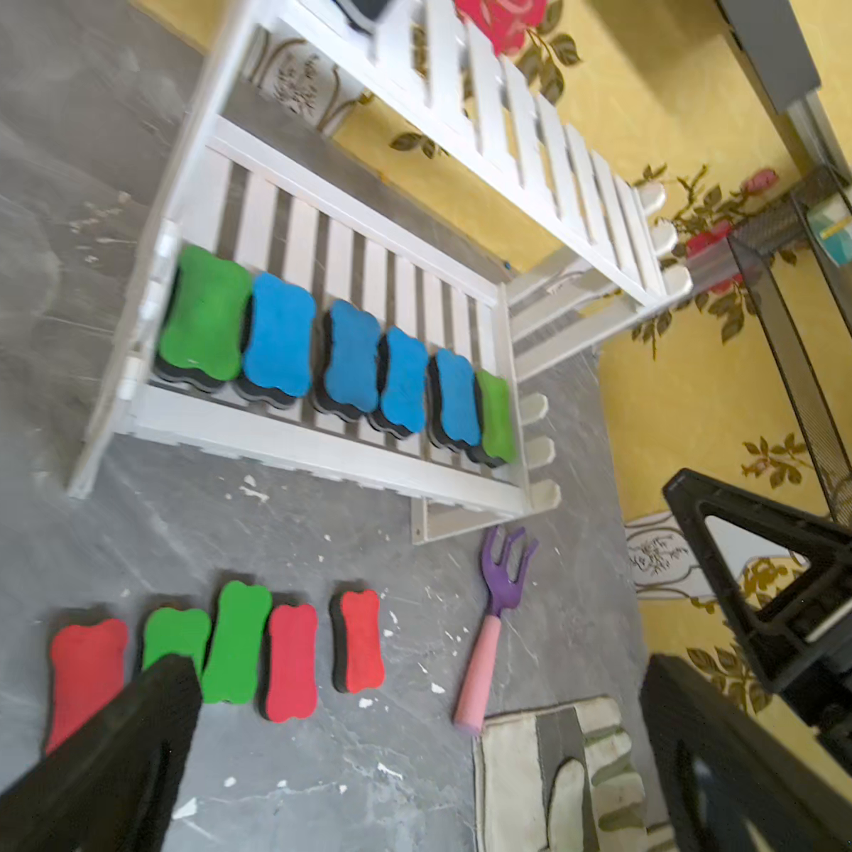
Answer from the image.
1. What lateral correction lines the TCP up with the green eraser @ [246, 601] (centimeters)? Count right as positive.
-11.9
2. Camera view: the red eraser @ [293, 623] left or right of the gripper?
left
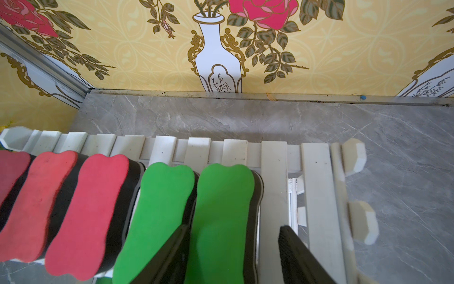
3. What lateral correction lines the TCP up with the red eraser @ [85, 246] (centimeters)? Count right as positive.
-8.8
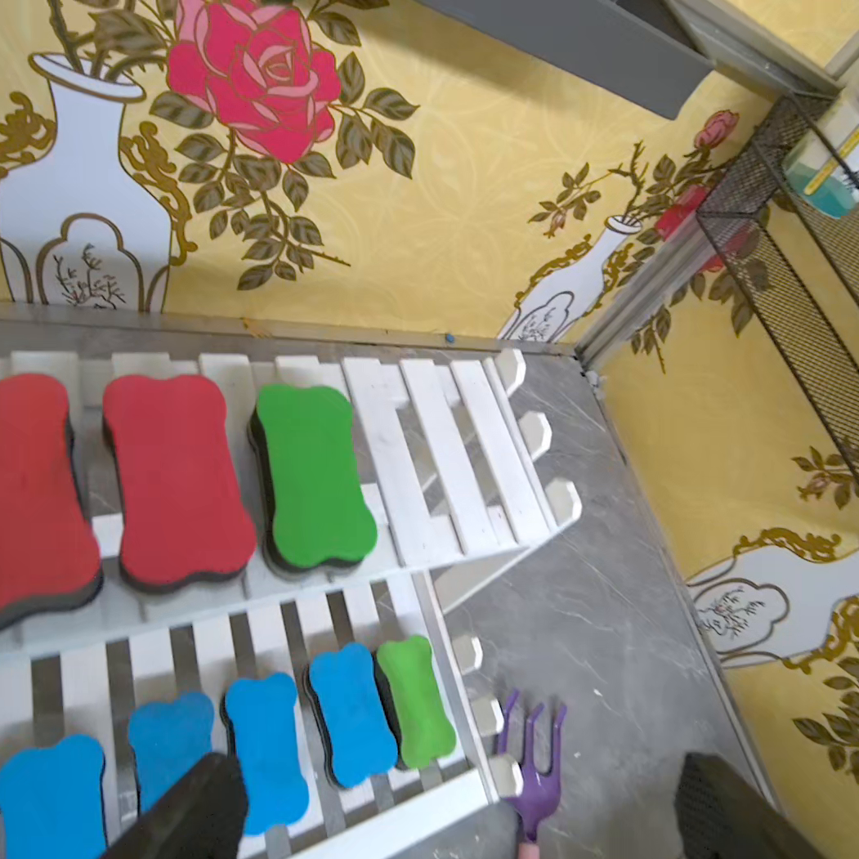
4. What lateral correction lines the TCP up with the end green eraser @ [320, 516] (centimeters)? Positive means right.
-4.8
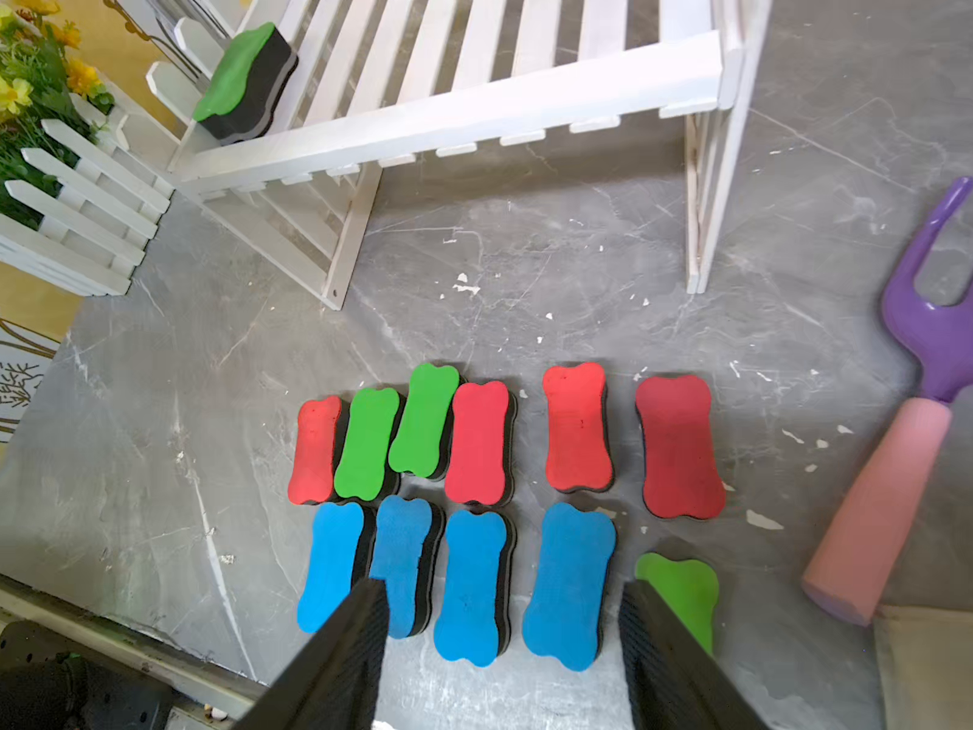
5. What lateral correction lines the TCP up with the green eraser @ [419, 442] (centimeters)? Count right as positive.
-5.0
